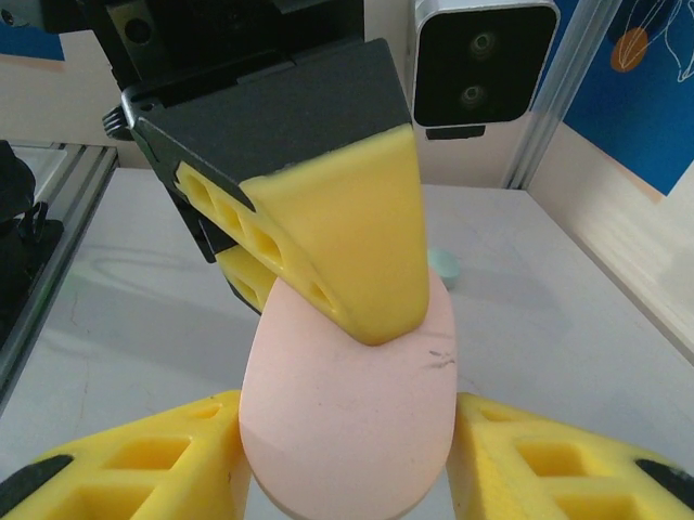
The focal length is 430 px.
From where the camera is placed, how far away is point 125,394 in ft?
1.167

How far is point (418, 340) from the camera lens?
0.274 feet

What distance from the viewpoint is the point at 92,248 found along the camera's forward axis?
1.594ft

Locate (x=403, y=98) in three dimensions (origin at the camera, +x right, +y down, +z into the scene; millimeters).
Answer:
(12, -31, 82)

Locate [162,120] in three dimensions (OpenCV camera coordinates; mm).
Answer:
(-37, -28, 86)

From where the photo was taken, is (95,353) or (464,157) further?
(464,157)

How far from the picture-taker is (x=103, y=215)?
0.537 metres

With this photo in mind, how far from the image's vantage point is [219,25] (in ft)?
0.344

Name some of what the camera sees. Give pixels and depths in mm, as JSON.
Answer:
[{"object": "case", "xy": [347, 424], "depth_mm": 75}]

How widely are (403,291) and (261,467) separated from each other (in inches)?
1.56

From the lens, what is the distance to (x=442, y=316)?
8.7 cm

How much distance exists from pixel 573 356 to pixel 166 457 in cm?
50.5

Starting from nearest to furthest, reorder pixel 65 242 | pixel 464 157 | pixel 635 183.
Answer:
pixel 65 242 < pixel 635 183 < pixel 464 157

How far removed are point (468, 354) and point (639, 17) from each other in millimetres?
556

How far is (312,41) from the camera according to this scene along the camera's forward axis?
11.0 cm

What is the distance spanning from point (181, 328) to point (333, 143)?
389mm

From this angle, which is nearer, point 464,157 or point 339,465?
point 339,465

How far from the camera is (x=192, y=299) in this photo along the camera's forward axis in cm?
45.2
